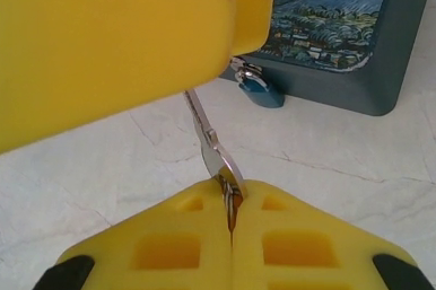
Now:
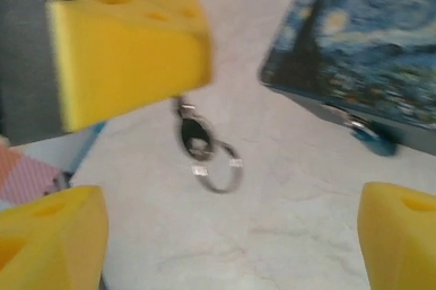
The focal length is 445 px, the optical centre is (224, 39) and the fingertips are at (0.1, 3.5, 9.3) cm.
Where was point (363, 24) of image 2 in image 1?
out of view
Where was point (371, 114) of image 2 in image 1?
[274, 61]
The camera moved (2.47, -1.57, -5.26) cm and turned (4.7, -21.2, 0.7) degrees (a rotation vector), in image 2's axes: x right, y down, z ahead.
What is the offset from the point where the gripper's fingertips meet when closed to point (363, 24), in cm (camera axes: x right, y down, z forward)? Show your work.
Match in image 1: out of view, so can't triangulate
Depth by eye ≈ 30.9 cm
Right of the camera = (x - centre x) × depth / focal length = (363 - 224) × 30.9 / 445 = 9.7 cm
Down from the camera = (y - centre y) × depth / focal length = (24 - 39) × 30.9 / 445 = -1.0 cm
From the fingertips = (right, down, depth) - fingertips = (9.7, -1.0, 30.9) - (0.1, 3.5, 9.3) = (9.6, -4.5, 21.6) cm
Is that point where the fingertips would close? no
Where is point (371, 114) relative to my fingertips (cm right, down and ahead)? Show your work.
Match in image 1: (274, 61)
Lens distortion: small
With the camera's turn undone = (274, 61) rotated by (-4.7, 21.2, -0.7) degrees = (459, 101)
Shift in x = 459 - 371 = 88 px
Pixels from centre = 459 - 224 = 235 px
Depth = (focal length × move right - pixels from centre × move ahead) / shift = (445 × 2.47 - 235 × (-5.26)) / 88 = (1099.15 - (-1236.1)) / 88 = 2335.25 / 88 = 26.5 cm
Right of the camera = (x - centre x) × depth / focal length = (371 - 224) × 26.5 / 445 = 8.8 cm
Down from the camera = (y - centre y) × depth / focal length = (114 - 39) × 26.5 / 445 = 4.5 cm
From the fingertips = (right, down, depth) - fingertips = (8.8, 4.5, 26.5) - (0.1, 3.5, 9.3) = (8.7, 1.0, 17.2) cm
Is that point where the fingertips would close? no
